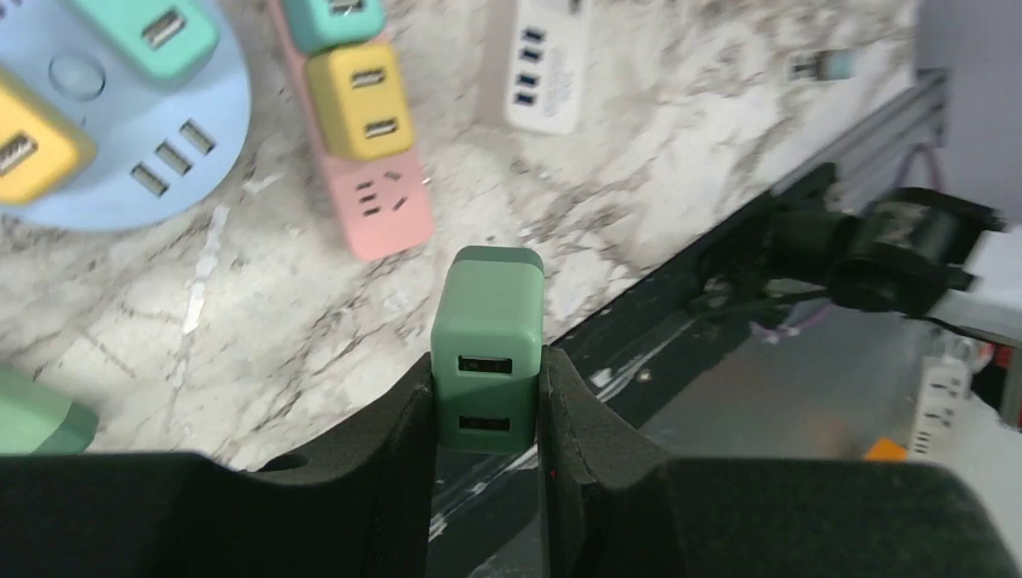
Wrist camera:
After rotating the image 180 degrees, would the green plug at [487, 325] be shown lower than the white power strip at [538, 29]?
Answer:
No.
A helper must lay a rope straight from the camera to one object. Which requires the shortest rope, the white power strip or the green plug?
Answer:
The green plug.
